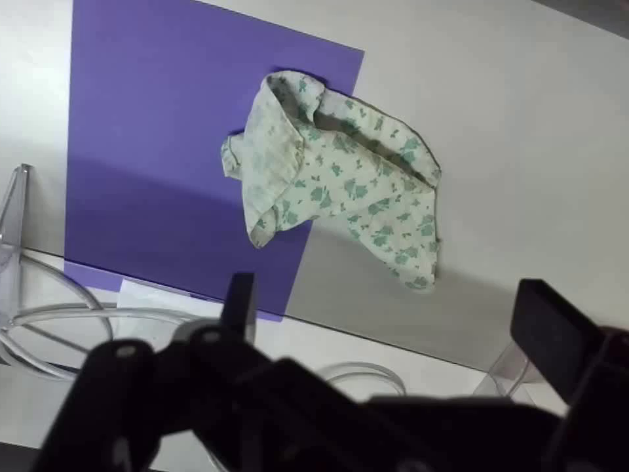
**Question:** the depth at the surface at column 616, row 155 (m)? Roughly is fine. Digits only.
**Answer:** 0.51

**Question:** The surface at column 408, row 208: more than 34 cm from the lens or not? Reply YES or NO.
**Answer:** YES

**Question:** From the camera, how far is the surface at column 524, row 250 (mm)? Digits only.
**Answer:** 567

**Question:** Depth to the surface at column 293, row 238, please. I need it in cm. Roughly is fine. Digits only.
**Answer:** 54

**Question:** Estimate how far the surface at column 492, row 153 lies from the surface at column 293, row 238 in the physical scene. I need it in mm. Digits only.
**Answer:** 227

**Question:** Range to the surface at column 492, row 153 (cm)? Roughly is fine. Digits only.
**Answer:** 50

